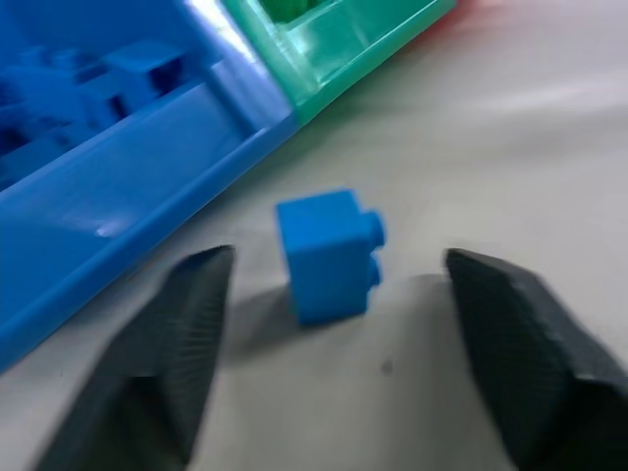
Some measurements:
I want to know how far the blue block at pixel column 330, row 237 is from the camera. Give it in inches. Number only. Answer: 3
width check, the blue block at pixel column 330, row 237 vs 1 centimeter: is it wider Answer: yes
